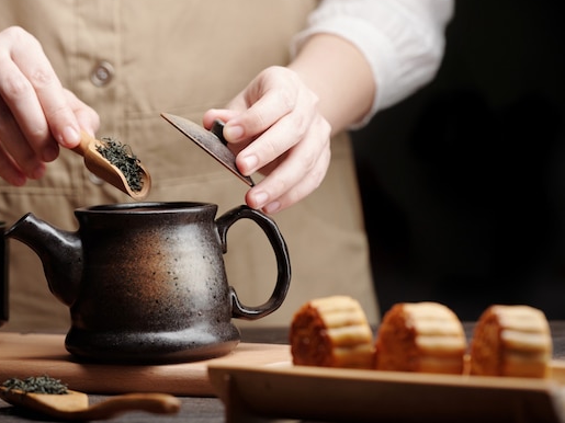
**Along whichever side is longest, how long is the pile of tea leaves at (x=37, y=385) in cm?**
Approx. 4.1 cm.

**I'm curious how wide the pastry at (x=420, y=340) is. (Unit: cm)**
Approx. 5.2 cm.

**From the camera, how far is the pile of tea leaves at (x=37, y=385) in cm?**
Approx. 100.3 cm.

